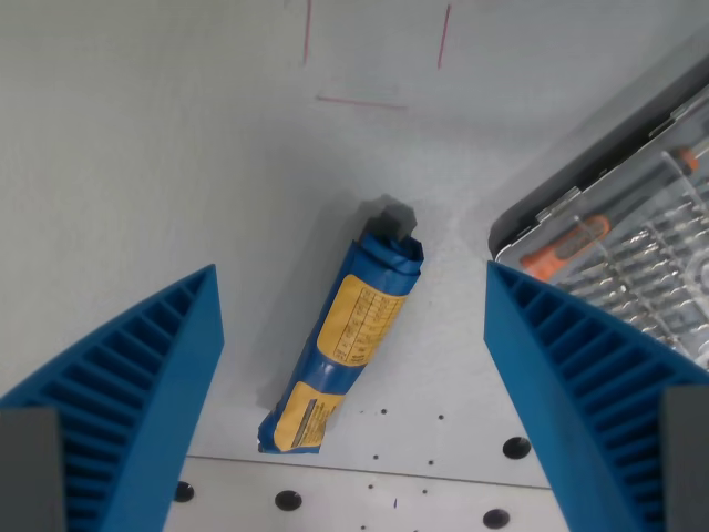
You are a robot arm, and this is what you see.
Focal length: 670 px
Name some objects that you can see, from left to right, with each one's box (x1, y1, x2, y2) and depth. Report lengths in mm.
blue yellow tube: [258, 234, 423, 453], 338 mm
clear plastic toolbox: [491, 90, 709, 368], 349 mm
orange screwdriver: [521, 140, 709, 282], 350 mm

